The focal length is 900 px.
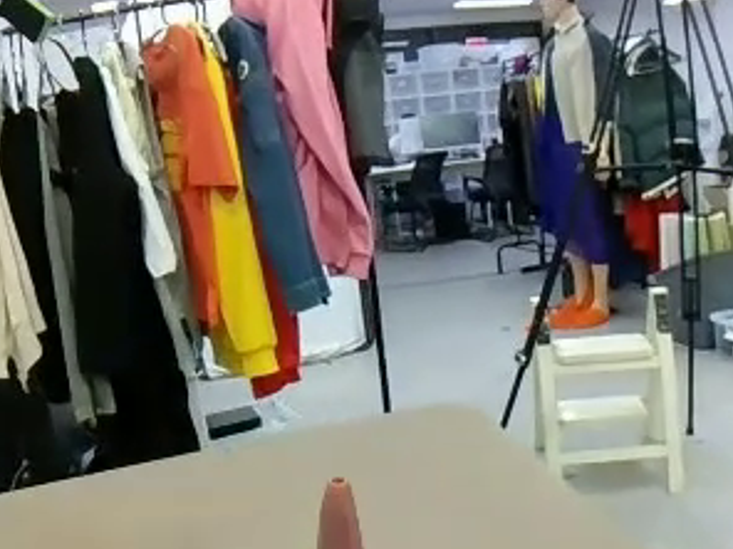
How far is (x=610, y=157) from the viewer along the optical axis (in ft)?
13.882

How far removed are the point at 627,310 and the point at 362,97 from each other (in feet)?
10.148

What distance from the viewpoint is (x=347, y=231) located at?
2.067 m

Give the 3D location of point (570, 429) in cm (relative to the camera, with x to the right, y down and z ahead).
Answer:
(71.6, 52.7, 305.7)

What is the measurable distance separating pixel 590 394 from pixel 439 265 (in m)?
2.832

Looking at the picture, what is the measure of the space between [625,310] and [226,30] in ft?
11.209

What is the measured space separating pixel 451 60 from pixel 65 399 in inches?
181.35

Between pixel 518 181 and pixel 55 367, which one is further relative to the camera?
pixel 518 181

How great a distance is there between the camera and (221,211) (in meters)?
1.858

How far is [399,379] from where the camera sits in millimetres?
4078

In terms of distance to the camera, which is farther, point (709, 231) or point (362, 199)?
point (709, 231)

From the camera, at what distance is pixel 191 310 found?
1.978 m

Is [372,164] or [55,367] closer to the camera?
[55,367]

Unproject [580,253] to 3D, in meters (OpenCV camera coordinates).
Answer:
(1.141, -0.131, 4.736)

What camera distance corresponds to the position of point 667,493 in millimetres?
2619

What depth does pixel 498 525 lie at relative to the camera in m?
0.647

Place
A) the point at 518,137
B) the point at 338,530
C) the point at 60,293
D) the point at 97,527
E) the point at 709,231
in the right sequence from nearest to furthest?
the point at 338,530 < the point at 97,527 < the point at 60,293 < the point at 709,231 < the point at 518,137

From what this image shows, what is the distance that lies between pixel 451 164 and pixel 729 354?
8.880 ft

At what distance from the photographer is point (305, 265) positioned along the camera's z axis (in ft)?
6.261

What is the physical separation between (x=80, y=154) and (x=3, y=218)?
0.212 m

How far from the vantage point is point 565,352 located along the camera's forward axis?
2726 millimetres

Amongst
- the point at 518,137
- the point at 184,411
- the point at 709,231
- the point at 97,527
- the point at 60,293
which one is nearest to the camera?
the point at 97,527

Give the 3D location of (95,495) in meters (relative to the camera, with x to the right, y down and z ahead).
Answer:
(-0.256, 0.204, 0.803)
